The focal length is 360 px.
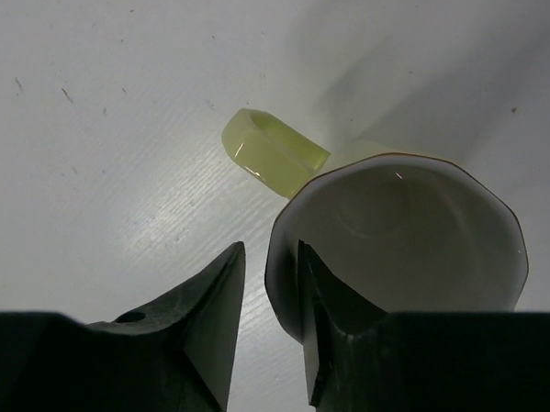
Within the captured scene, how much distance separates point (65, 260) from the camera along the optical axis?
11.12 inches

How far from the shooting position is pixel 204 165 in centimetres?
24.0

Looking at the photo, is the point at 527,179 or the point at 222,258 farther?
the point at 527,179

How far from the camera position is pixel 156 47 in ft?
0.74

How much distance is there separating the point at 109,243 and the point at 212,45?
0.16 metres

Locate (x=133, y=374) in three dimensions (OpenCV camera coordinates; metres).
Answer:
(-0.021, 0.025, 0.052)

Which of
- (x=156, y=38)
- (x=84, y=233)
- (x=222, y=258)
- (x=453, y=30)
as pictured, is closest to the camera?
(x=222, y=258)

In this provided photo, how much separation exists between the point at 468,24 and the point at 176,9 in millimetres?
167

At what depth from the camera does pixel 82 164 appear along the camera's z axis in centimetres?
25.7

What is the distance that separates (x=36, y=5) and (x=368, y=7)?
0.21 metres

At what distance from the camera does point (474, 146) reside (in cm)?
20.6

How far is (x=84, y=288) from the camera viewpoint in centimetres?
28.7

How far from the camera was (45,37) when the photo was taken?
9.31 inches

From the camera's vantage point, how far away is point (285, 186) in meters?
0.13

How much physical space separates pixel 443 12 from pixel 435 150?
0.07m

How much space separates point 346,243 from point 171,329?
0.17 m

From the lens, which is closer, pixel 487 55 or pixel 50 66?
pixel 487 55

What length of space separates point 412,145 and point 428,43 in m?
0.06

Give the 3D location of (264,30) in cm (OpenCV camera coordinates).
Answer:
(-0.6, -10.3, 21.1)

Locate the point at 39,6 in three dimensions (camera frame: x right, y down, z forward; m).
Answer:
(-0.151, -0.128, 0.232)

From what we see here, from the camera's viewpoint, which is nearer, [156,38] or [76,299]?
[156,38]

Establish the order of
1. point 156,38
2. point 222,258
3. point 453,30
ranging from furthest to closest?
point 156,38
point 453,30
point 222,258

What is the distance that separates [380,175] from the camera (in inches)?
8.27
